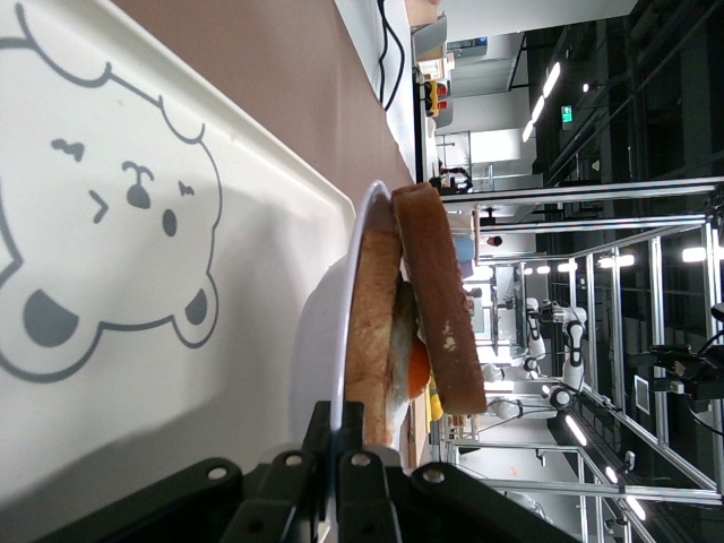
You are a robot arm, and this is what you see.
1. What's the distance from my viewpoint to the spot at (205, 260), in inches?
7.7 in, roughly.
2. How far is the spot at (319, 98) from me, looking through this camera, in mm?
The camera is 388 mm from the spot at (319, 98).
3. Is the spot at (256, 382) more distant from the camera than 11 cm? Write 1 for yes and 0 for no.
1
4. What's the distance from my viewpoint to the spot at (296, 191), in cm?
About 31.1 cm.
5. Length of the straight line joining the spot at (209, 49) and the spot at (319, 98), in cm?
It's about 18.5 cm.
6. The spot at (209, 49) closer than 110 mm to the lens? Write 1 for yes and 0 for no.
0
